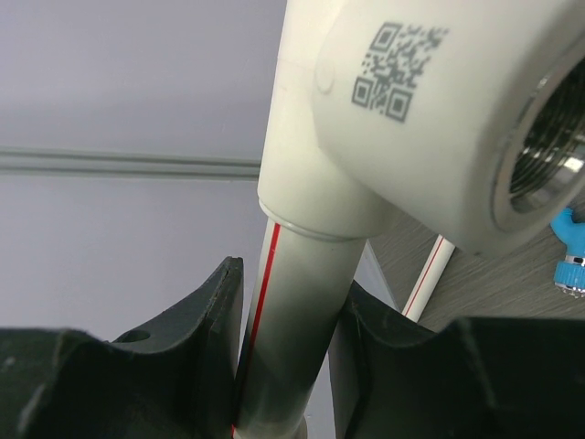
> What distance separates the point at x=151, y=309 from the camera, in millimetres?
494
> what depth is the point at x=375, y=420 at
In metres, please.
0.065
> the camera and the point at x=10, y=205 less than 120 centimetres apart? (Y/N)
Y
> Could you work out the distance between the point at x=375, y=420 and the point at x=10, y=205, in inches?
23.2
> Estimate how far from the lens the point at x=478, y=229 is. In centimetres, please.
5.5
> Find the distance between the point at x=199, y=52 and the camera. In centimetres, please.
47.5
